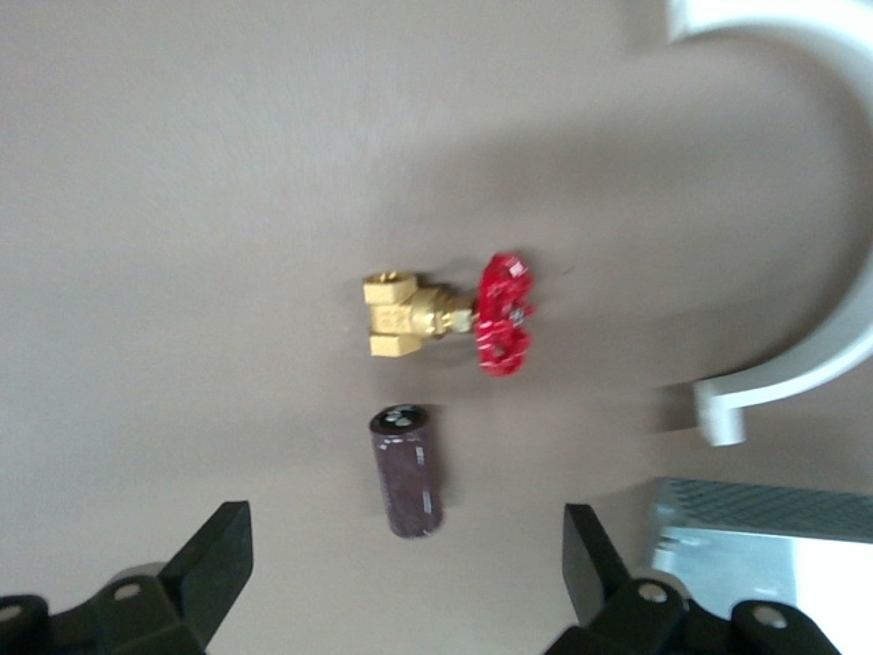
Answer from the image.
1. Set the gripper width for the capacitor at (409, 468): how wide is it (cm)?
Best guess: 3.0 cm.
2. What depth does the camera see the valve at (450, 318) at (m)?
It's 0.227 m away.
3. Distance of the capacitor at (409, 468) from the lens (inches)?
Estimated at 10.2 in.
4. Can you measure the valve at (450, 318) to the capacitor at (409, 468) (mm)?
~81 mm
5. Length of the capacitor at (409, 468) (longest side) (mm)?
Around 67 mm, longest side.
